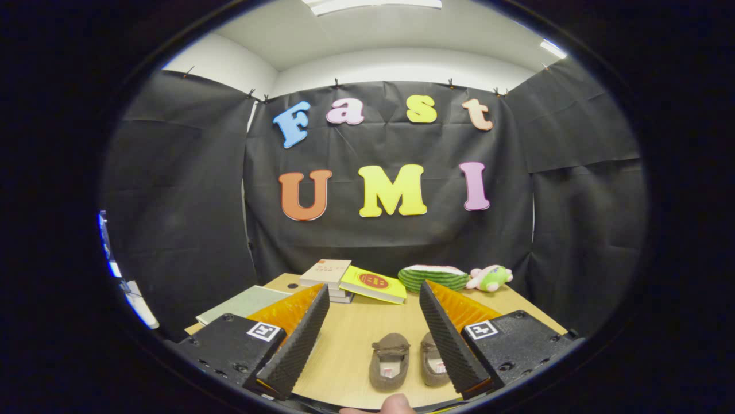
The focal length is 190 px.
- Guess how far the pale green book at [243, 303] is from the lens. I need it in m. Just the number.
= 0.408
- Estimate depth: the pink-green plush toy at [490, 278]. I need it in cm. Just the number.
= 62.2
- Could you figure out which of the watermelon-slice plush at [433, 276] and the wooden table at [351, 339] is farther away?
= watermelon-slice plush
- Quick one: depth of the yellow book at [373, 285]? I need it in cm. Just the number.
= 68.8
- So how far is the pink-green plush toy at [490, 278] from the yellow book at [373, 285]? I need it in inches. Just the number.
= 19.0
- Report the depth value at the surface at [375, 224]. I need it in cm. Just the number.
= 100.8
